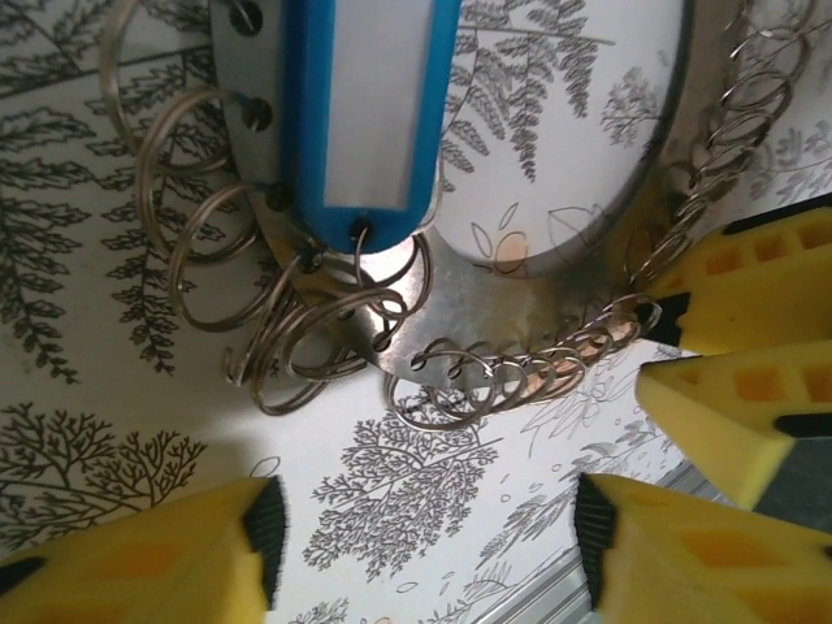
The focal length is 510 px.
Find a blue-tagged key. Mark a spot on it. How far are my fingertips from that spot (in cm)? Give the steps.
Where the fingertips would meet: at (430, 498), depth: about 9.4 cm
Blue-tagged key: at (368, 61), depth: about 6.5 cm
Ahead = object depth - fingertip depth = 6.5 - 9.4 = -2.9 cm
Right of the fingertips: about -0.9 cm
Down from the fingertips: about -6.7 cm
Total distance = sqrt(ahead^2 + right^2 + down^2) = sqrt((-2.9)^2 + (-0.9)^2 + (-6.7)^2) = 7.4 cm
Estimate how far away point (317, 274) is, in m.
0.084
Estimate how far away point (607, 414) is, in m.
0.183
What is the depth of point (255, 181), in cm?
7.4
